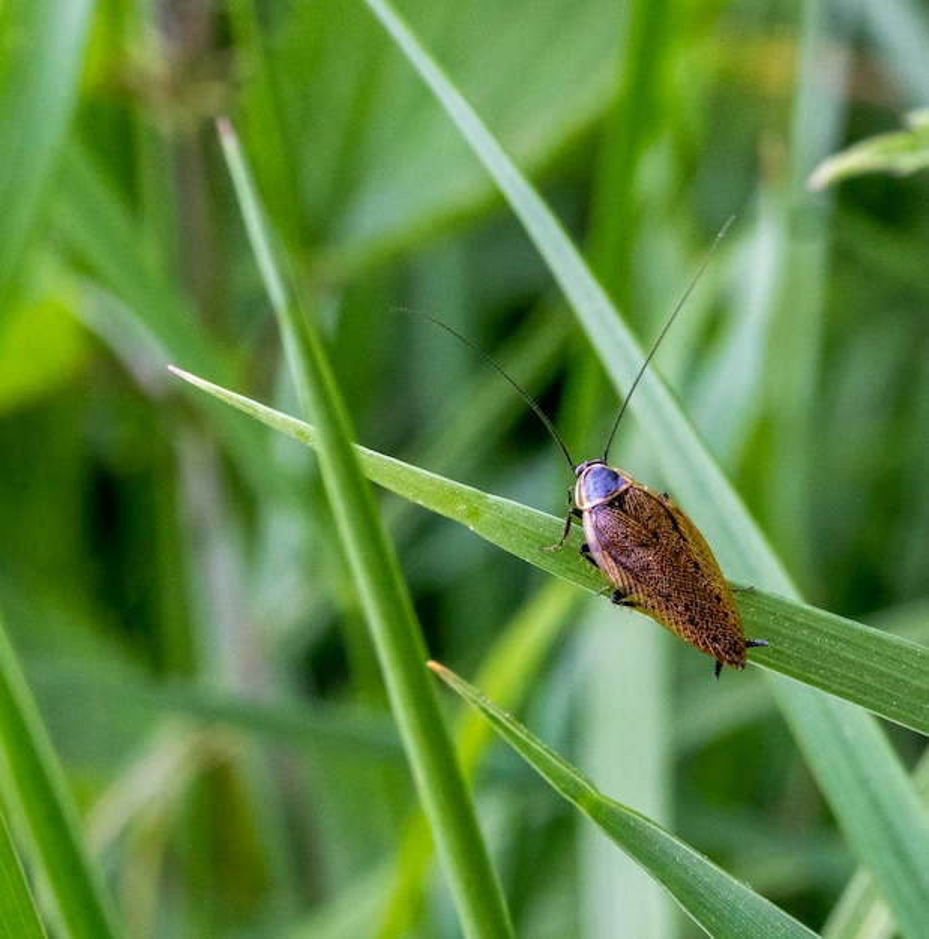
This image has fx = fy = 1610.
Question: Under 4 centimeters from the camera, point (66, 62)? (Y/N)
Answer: N

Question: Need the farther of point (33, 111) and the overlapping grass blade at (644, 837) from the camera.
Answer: point (33, 111)

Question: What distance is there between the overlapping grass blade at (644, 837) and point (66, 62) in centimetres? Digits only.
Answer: 4.8

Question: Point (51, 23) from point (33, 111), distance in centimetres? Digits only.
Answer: 0.5

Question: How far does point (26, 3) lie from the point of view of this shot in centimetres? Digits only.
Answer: 7.9

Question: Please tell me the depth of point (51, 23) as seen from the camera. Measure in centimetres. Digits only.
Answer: 8.0

